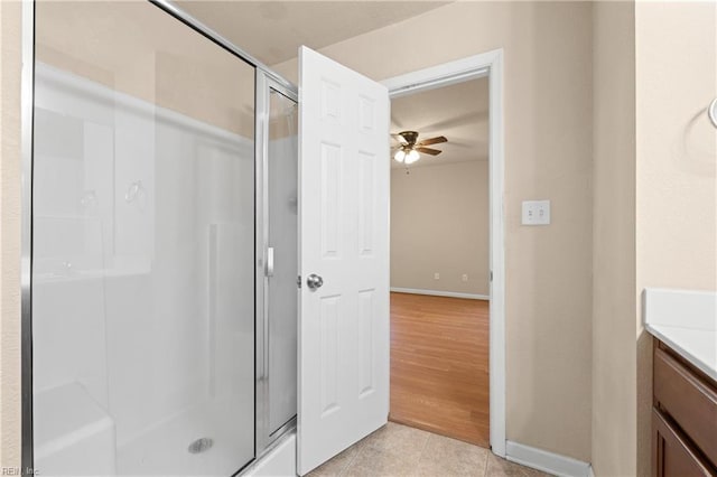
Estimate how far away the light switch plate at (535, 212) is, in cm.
161.0
